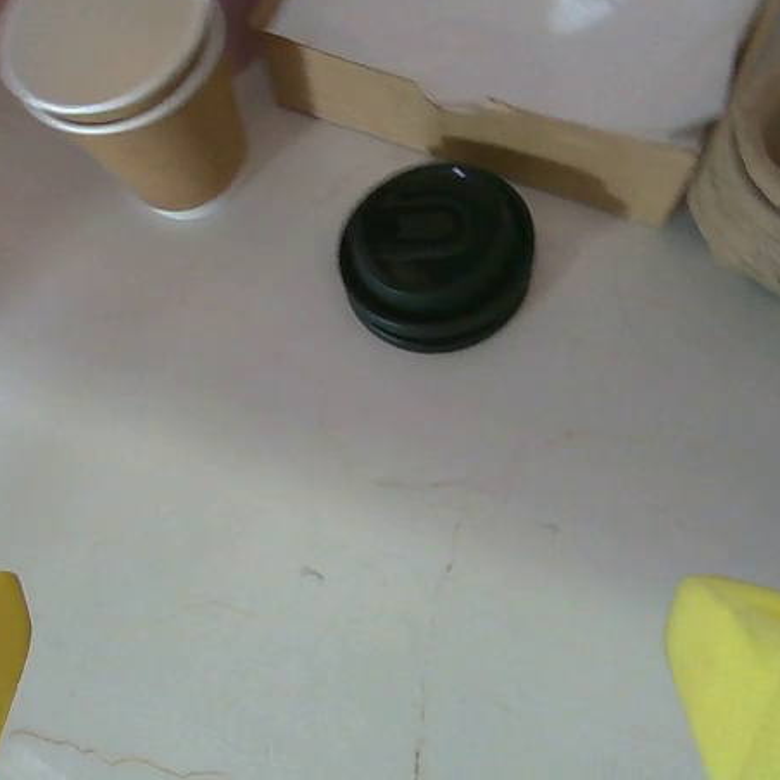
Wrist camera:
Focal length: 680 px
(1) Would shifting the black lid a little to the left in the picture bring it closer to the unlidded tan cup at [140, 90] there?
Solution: yes
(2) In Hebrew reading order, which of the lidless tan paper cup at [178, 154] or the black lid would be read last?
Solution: the lidless tan paper cup
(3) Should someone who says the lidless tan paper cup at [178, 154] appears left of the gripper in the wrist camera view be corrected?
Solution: no
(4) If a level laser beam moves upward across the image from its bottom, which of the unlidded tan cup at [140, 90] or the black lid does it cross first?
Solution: the black lid
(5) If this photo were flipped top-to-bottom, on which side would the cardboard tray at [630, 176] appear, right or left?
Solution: right
